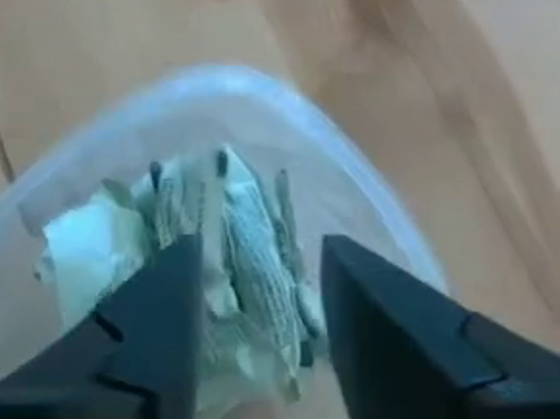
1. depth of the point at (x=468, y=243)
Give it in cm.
18.4
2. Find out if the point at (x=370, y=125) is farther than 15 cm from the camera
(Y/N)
Y
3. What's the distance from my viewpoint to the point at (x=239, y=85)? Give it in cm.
18.1
